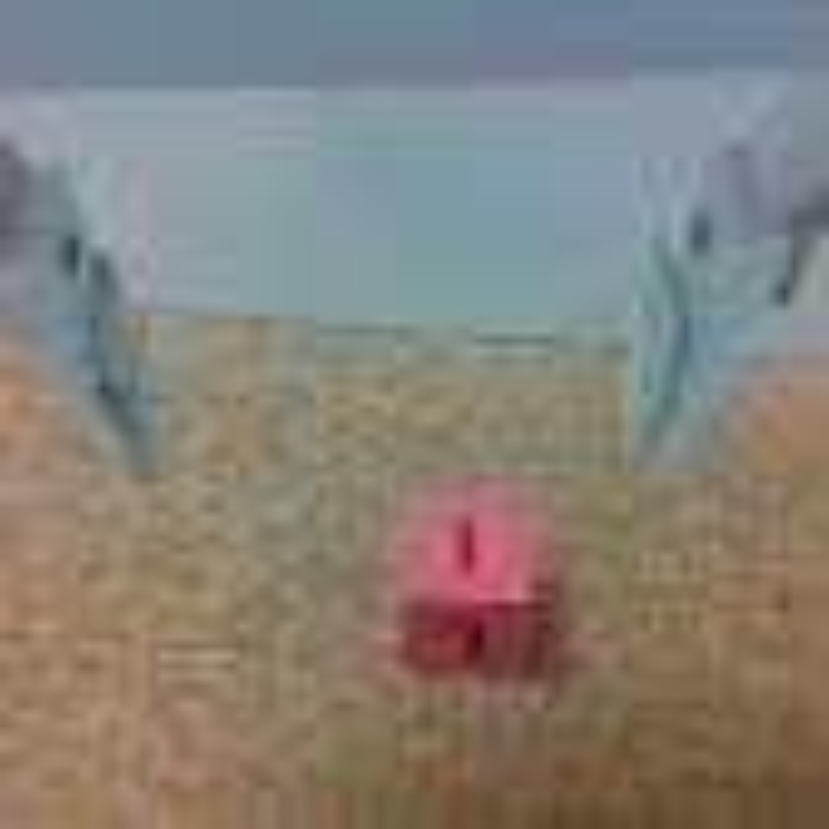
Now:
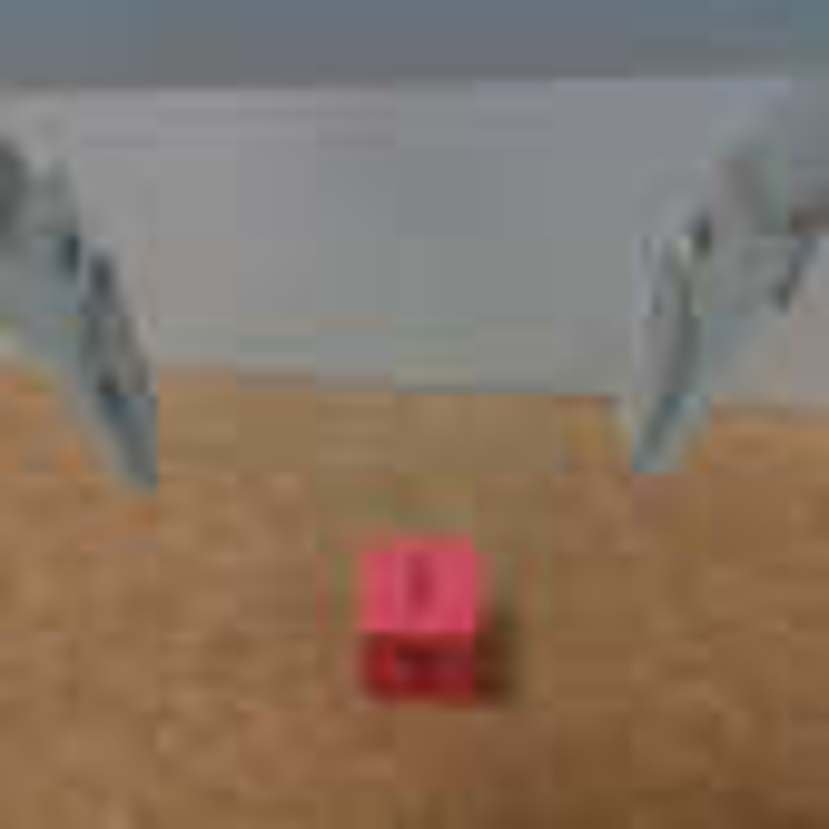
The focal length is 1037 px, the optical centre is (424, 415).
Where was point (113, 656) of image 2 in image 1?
[124, 622]
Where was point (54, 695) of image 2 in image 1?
[60, 666]
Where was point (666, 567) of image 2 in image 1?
[722, 531]
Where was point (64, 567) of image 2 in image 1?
[65, 524]
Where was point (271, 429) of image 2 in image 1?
[288, 377]
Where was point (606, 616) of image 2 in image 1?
[662, 583]
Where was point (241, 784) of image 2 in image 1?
[274, 765]
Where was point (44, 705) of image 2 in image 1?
[49, 677]
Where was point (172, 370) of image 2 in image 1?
[177, 312]
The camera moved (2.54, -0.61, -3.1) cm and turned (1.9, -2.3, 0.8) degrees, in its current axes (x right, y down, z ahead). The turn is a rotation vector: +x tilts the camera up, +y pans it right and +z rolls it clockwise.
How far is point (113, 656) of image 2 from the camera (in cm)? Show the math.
Match in image 1: (124, 622)
Lens distortion: small
Corrected for the turn = (124, 622) rotated by (-1.9, 2.3, -0.8) degrees = (170, 659)
Disparity in x = 170 - 113 = 57 px
Pixels from centre = 170 - 424 = -254 px
Depth = (focal length * move right - pixels from centre * move ahead) / disparity = (1037 * 2.54 - (-254) * (-3.1)) / 57 = (2633.98 - 787.4) / 57 = 1846.58 / 57 = 32.4 cm
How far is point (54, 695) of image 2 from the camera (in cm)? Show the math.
Match in image 1: (60, 666)
Lens distortion: small
Corrected for the turn = (60, 666) rotated by (-1.9, 2.3, -0.8) degrees = (107, 704)
Disparity in x = 107 - 54 = 53 px
Pixels from centre = 107 - 424 = -317 px
Depth = (focal length * move right - pixels from centre * move ahead) / disparity = (1037 * 2.54 - (-317) * (-3.1)) / 53 = (2633.98 - 982.7) / 53 = 1651.28 / 53 = 31.2 cm
